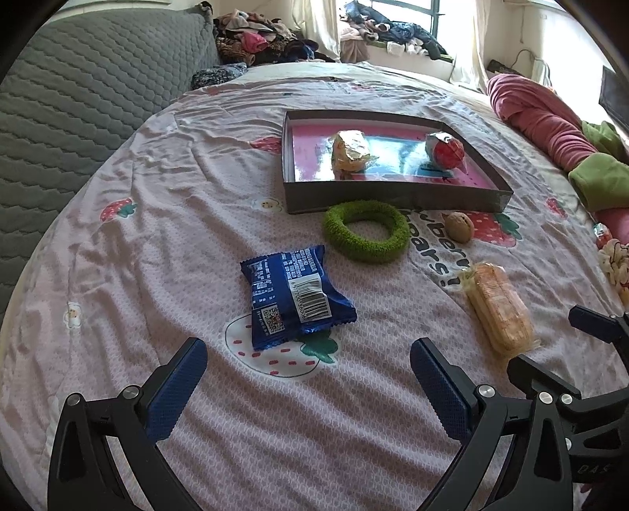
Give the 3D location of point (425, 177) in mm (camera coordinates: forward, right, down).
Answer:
(278, 151, -122)

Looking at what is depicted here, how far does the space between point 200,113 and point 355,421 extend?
0.636 meters

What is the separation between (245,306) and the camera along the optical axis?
6.89 inches

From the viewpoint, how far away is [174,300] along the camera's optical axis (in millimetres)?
172

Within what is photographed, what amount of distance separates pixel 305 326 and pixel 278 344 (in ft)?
0.072

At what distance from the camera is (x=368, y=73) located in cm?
84.8

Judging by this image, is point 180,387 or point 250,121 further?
point 250,121

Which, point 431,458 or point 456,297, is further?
point 456,297

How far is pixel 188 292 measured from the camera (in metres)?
0.179

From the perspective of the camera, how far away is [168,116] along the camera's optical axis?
1.484ft

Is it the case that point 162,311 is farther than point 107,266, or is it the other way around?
point 107,266

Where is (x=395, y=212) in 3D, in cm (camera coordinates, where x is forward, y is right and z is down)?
(21.8, 8.1, -5.5)

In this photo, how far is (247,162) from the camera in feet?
0.986

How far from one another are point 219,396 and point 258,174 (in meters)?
0.253

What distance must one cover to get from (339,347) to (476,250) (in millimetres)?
174

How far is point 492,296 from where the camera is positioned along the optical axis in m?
0.146

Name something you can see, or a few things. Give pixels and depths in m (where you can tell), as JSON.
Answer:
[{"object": "blue packet", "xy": [294, 299], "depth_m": 0.156}, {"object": "green ring", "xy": [365, 232]}]

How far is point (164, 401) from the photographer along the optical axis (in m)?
0.065
